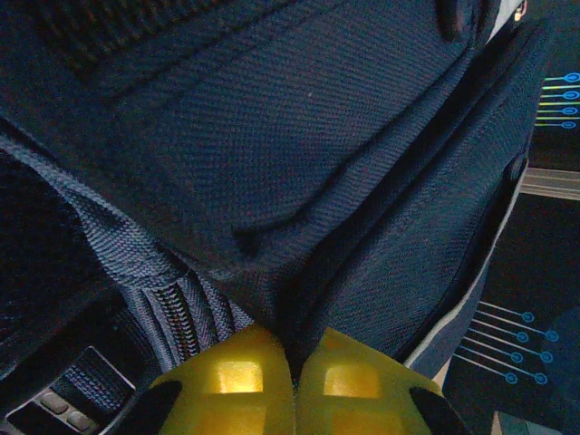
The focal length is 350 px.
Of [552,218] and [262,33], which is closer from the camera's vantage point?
[262,33]

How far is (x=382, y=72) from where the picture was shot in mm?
115

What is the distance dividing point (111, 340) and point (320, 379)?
0.092 metres

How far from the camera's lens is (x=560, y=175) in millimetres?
642

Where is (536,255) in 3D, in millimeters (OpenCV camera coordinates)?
(460, 71, 650)

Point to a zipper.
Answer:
(174, 319)

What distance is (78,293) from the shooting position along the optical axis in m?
0.113

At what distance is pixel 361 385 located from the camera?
2.79 inches

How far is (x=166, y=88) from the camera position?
69 millimetres

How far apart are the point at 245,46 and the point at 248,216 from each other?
3.9 centimetres

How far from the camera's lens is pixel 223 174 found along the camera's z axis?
81mm

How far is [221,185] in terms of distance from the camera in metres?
0.080

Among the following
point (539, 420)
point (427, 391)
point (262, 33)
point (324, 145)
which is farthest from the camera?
point (539, 420)

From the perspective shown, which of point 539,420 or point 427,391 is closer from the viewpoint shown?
point 427,391

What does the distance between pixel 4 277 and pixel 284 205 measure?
0.276 ft

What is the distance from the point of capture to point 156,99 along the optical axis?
68 millimetres

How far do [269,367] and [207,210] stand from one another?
0.035 metres

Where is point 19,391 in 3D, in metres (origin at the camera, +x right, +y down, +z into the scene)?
(-0.083, 0.054, 0.108)
